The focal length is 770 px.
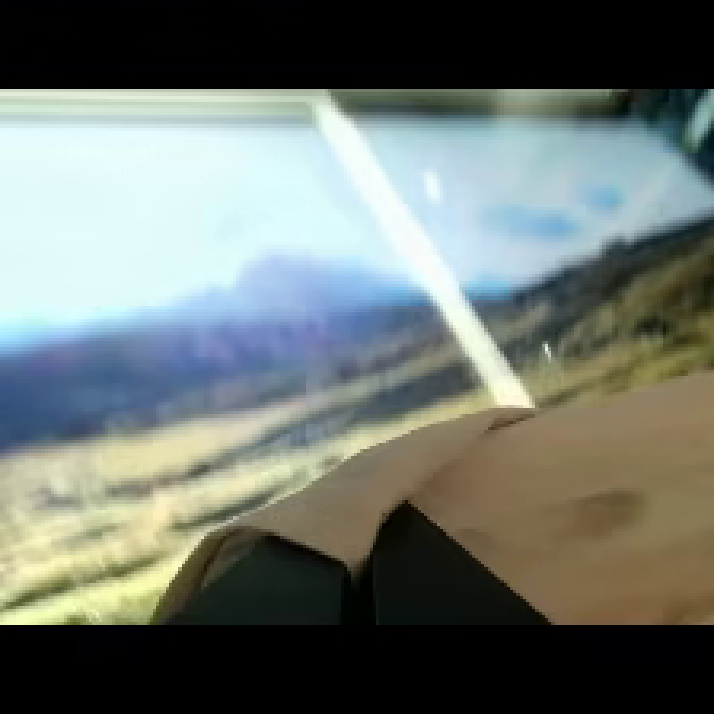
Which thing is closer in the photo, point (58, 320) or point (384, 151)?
point (58, 320)

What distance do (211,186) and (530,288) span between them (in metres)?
0.34

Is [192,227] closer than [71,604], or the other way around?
[71,604]

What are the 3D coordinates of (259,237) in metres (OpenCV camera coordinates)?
(-0.071, -0.128, 0.743)

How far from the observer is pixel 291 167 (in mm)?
827

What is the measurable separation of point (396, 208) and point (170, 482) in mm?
416

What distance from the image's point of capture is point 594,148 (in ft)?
3.28

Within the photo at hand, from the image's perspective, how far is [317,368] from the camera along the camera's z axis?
64.8 centimetres

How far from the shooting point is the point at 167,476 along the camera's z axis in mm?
548

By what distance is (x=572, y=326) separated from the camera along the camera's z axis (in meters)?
0.76

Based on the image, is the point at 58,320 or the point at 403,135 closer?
the point at 58,320

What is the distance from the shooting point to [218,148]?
32.30 inches

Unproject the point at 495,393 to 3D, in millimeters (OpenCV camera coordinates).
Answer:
(143, 21, 675)

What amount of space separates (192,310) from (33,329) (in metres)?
0.13

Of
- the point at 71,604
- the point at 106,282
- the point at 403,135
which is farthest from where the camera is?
the point at 403,135

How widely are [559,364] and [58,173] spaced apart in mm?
511

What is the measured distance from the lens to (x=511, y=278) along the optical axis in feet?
2.57

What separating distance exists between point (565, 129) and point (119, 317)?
2.213 ft

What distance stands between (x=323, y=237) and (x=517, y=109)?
0.42 meters

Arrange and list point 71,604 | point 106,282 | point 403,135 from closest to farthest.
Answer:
point 71,604, point 106,282, point 403,135

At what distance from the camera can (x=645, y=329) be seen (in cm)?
78.0

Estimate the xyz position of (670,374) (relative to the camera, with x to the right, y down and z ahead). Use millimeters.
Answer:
(328, 5, 744)

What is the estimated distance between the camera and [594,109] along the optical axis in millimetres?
1069
